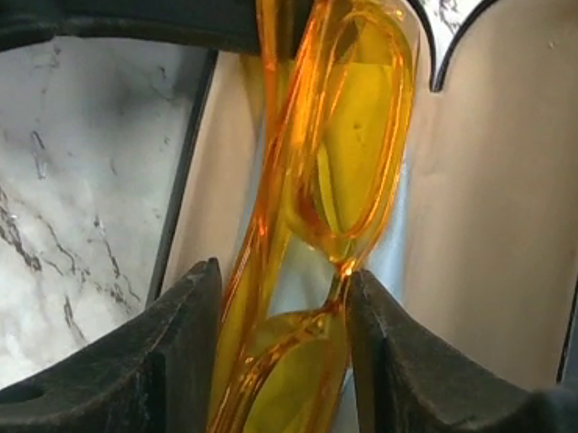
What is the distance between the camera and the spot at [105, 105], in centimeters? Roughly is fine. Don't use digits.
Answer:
Sixteen centimetres.
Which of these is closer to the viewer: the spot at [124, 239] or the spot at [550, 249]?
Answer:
The spot at [550, 249].
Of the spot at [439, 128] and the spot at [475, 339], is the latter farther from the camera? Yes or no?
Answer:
No.
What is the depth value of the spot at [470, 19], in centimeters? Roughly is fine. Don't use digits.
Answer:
Sixteen centimetres.
